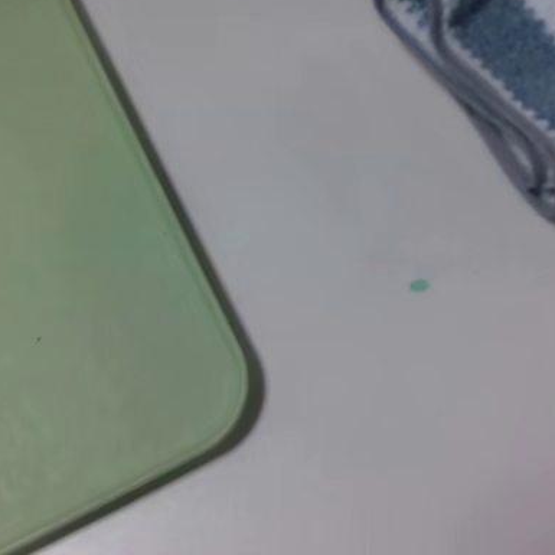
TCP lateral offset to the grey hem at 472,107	4.1 inches to the right
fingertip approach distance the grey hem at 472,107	12.3 inches
